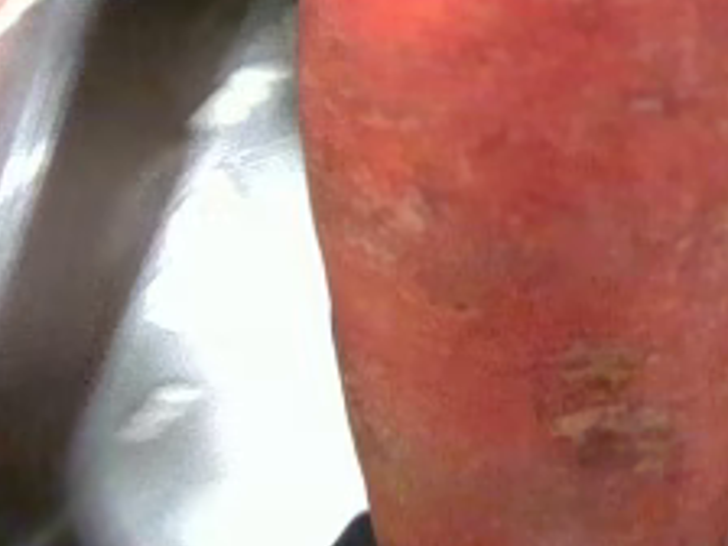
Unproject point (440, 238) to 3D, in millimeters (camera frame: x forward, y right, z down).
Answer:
(63, 5, -2)

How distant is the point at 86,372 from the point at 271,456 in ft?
0.073

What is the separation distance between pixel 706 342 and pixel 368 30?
29 millimetres

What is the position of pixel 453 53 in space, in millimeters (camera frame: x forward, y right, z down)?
(57, 5, -12)

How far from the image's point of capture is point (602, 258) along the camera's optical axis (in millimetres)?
60

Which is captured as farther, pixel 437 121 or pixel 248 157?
pixel 248 157

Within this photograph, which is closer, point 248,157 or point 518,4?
point 518,4

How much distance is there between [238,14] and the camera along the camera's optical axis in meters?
0.098

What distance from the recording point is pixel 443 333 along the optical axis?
66mm

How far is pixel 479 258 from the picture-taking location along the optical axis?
6.2cm

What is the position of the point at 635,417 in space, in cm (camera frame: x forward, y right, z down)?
(6.6, 1.7, 0.9)

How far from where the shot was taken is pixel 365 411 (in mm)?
75

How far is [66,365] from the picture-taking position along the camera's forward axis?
0.120 metres

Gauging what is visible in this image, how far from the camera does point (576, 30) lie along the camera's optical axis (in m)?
0.054

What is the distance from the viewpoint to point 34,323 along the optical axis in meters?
0.116

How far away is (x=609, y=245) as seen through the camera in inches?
2.35

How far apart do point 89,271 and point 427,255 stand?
0.059m

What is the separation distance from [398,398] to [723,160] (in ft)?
0.086

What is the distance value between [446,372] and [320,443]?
6.0cm
